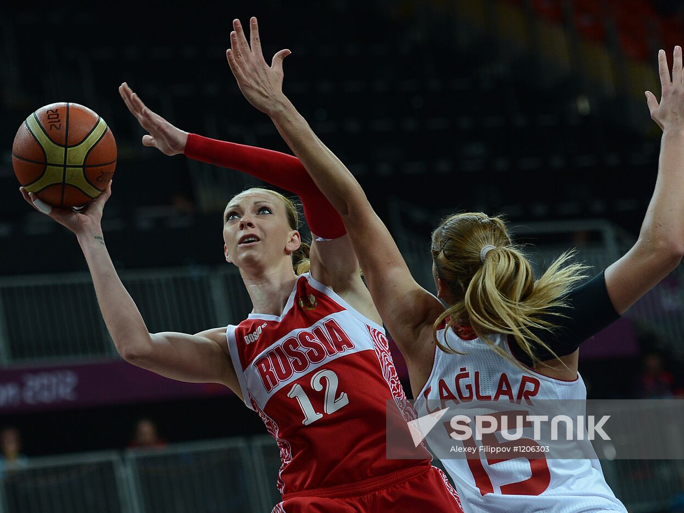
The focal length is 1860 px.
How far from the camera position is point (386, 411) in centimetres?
751

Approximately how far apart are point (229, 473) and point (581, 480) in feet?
42.5

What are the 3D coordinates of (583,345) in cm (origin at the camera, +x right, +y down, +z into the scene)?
(280, 103, 2159)

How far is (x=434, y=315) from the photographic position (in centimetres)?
585

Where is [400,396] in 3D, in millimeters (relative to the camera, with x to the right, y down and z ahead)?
(246, 593, 7869)

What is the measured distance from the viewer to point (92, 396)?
1981 cm

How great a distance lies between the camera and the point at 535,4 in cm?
3562

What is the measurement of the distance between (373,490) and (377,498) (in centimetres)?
5

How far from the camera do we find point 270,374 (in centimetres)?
763

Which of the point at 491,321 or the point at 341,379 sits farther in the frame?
the point at 341,379

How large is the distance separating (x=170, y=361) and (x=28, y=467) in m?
10.1

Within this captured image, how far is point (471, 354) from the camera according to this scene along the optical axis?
5528 mm

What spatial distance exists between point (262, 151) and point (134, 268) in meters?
14.8

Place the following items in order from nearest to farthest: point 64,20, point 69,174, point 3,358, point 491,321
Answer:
point 491,321
point 69,174
point 3,358
point 64,20

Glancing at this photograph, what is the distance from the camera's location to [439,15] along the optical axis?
34.1 metres

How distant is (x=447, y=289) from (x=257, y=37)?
4.58 feet

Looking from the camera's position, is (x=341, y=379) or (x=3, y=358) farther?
(x=3, y=358)

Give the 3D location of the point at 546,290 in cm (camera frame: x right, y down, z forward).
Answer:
(60, 10, 548)

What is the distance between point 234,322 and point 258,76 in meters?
14.5

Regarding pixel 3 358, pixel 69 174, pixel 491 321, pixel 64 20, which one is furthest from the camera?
pixel 64 20

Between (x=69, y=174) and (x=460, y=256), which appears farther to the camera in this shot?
(x=69, y=174)

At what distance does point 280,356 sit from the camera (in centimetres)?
768

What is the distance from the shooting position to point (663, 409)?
2025 cm
